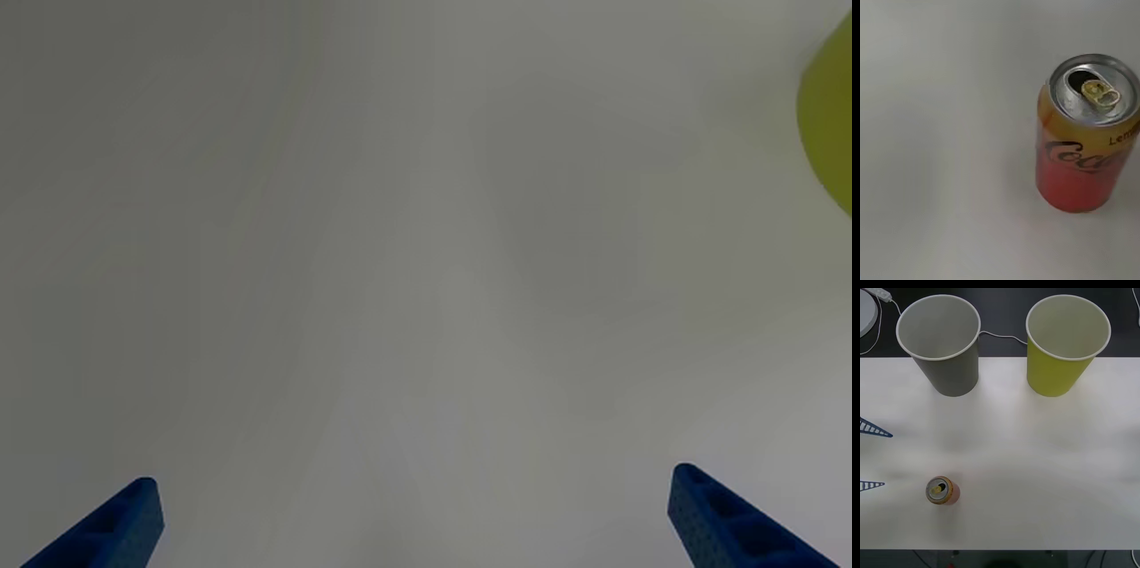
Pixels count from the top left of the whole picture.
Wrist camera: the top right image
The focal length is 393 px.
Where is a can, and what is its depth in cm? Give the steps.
Pixel: (1089, 135)
Endpoints: (1037, 132), (1138, 135)
Size in the image = sqrt((1138 - 1037)**2 + (135 - 132)**2) = 101 px
Physical size ~ 6.1 cm
Distance = focal length * physical size / size in the image = 393 * 6.1 / 101 = 23.7 cm
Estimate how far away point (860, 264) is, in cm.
30.6
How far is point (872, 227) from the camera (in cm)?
32.1
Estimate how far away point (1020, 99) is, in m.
0.379
